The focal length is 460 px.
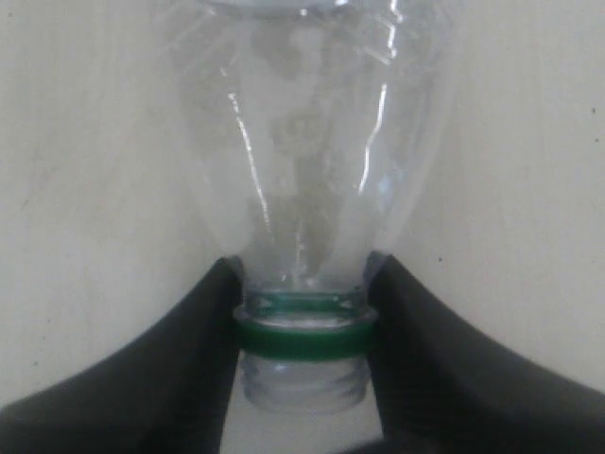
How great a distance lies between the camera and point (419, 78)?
14.5 centimetres

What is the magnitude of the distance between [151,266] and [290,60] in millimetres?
76

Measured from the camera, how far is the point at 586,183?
142 mm

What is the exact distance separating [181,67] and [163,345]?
9.7cm

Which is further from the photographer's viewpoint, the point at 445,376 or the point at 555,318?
the point at 555,318

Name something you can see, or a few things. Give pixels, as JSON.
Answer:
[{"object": "green ring", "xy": [300, 339]}]

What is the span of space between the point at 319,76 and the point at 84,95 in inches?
2.92

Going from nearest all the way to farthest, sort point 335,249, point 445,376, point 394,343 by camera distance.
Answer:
point 445,376
point 394,343
point 335,249

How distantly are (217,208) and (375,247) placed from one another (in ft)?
0.164

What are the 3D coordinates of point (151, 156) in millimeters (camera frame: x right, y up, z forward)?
(-47, 15, 146)

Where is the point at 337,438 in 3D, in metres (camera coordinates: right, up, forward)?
(0.011, -0.068, 0.137)

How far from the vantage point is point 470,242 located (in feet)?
0.464

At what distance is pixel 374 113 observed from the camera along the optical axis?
0.472 ft

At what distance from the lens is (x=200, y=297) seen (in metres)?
0.098

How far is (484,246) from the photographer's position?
14.1cm

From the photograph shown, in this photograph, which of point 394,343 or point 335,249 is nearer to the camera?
point 394,343

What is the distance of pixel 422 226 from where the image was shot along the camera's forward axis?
14.2 centimetres

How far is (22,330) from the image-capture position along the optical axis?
0.142 meters
